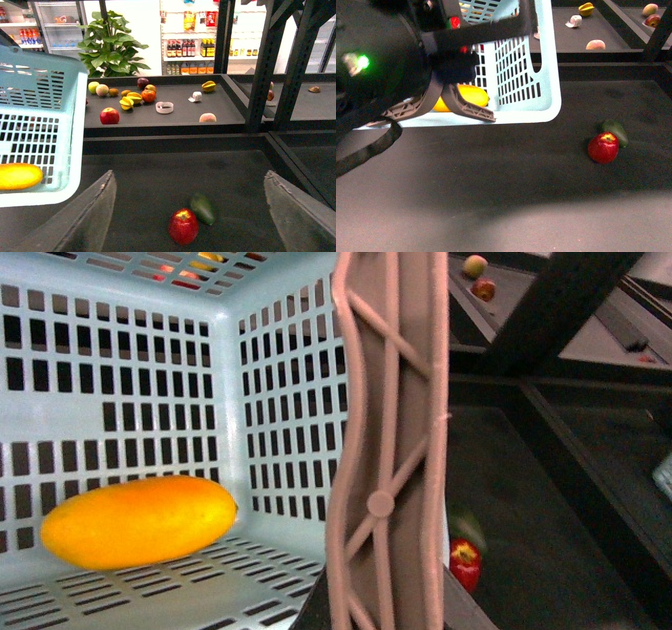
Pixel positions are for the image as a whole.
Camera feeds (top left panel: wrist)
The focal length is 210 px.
Question: Project the fingertip-to-red apple at (183, 226) vector onto the approach axis: how long is it (centimeters)?
Answer: approx. 23.6 cm

Question: Along the direction of approach, how far does the mango at (18, 176) lie ahead of the tips (centimeters)?
Answer: approx. 23.5 cm

Question: Relative to the hand, does the mango at (18, 176) fall on the left or right?
Answer: left

